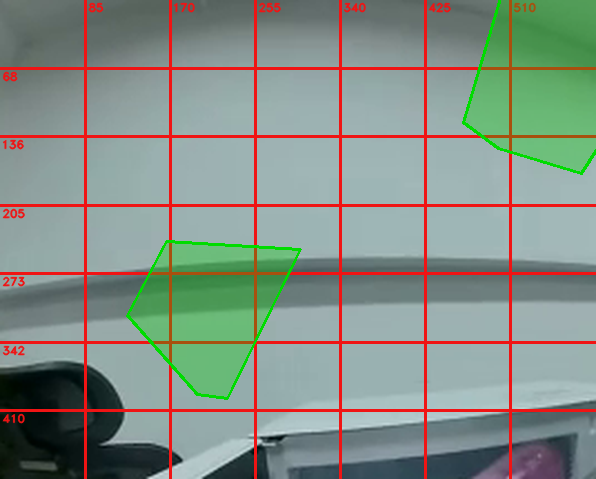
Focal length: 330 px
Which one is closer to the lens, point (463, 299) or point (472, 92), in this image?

point (463, 299)

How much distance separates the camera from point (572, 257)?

4.0 feet

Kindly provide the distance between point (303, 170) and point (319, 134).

0.6 feet

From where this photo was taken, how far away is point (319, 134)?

5.2 feet

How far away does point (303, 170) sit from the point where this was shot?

5.0 feet

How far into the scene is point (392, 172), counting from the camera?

4.8 feet

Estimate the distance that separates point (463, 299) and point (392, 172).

2.1 feet

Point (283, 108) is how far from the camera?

5.4 feet

